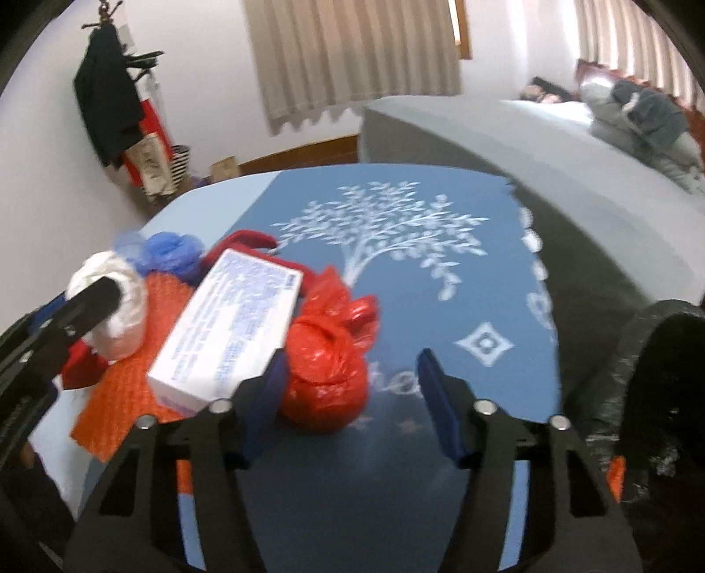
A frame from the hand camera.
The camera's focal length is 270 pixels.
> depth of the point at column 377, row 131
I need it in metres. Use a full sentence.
The point at column 377, row 131 appears at a camera distance of 1.231 metres.
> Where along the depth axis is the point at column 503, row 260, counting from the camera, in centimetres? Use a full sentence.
In camera coordinates, the point at column 503, row 260 has a depth of 19.3 centimetres.
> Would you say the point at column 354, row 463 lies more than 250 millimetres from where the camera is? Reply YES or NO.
NO
